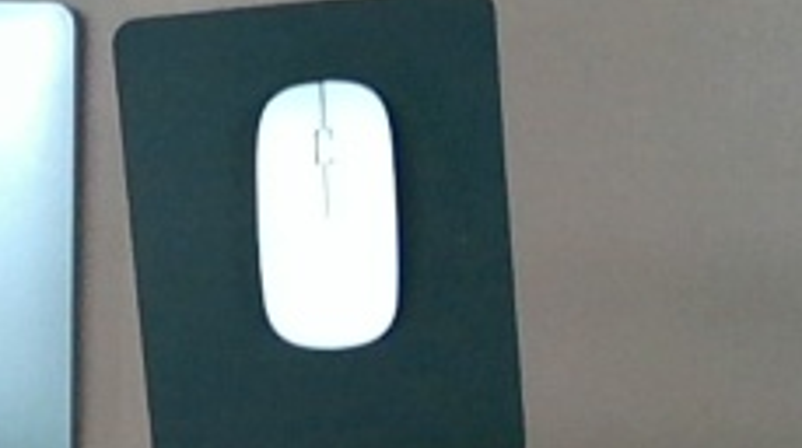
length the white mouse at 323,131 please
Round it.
approximately 0.11 metres
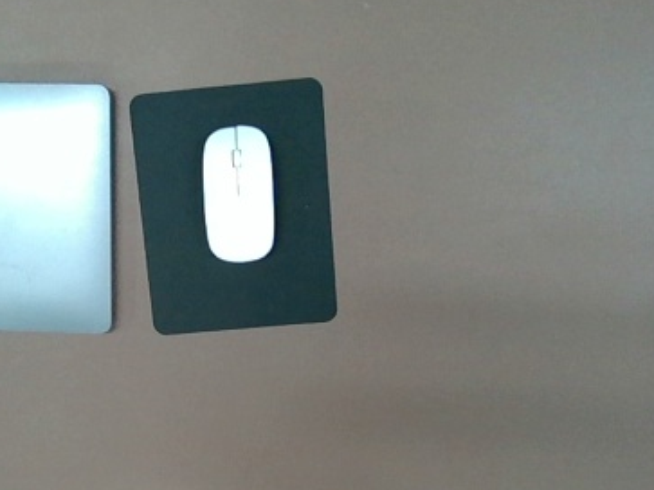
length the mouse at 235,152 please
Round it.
approximately 0.11 metres
